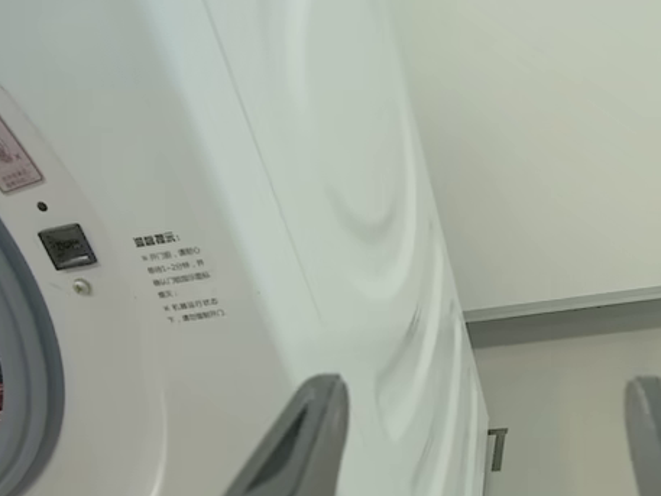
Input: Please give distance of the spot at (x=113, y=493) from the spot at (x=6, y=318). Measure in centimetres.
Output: 12.2 centimetres.
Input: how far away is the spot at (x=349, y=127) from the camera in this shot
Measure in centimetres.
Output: 53.4 centimetres.
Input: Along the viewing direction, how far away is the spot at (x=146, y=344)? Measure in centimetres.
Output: 37.2 centimetres.
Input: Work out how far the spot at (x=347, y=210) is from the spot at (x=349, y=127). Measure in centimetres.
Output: 7.0 centimetres.
